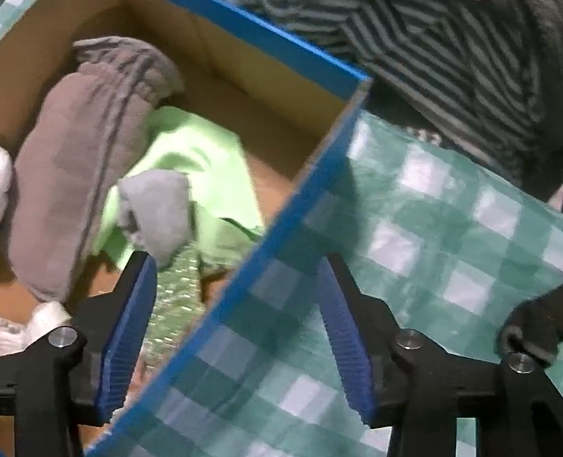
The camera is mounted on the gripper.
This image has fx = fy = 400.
the spot at pixel <490, 382> distance from viewpoint: 0.076m
the spot at pixel <91, 64> or the spot at pixel <357, 324> farther away: the spot at pixel <91, 64>
the spot at pixel <469, 152> depth estimate: 0.468m
measured depth of the spot at pixel <318, 201>: 0.280m
